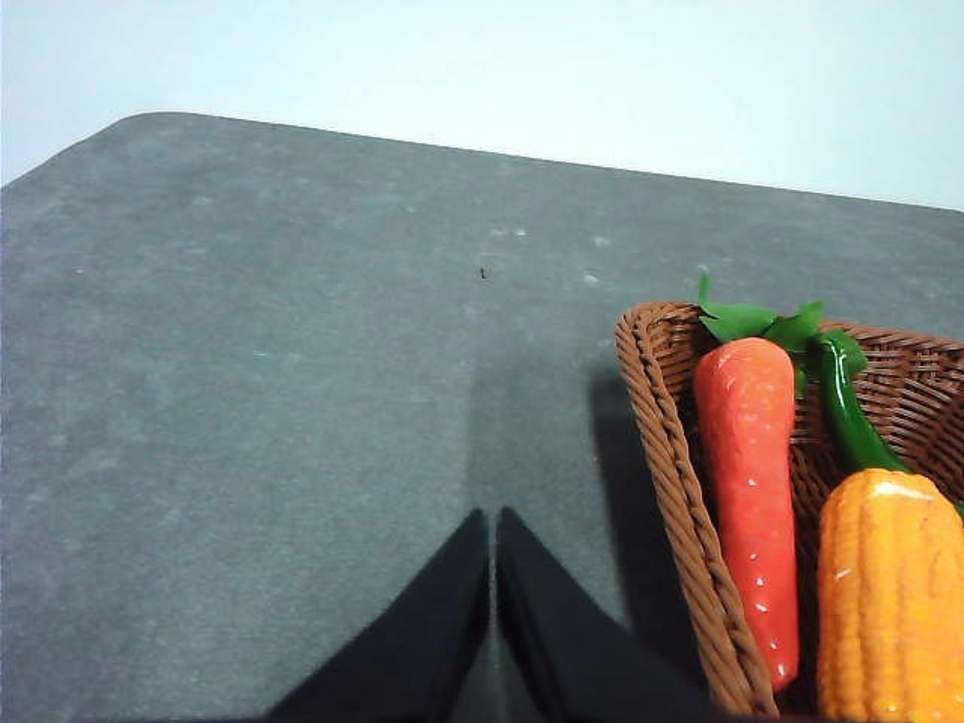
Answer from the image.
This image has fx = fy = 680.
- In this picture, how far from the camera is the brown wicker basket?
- The distance from the camera to the brown wicker basket is 337 mm.
